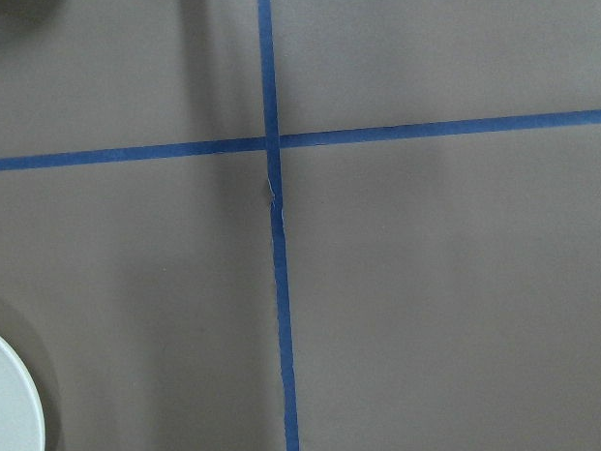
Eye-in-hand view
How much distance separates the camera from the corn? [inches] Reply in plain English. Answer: I can't find the corn in this picture.
How much distance separates the camera from the plate? [inches] Reply in plain English. Answer: Its depth is about 13.5 inches.
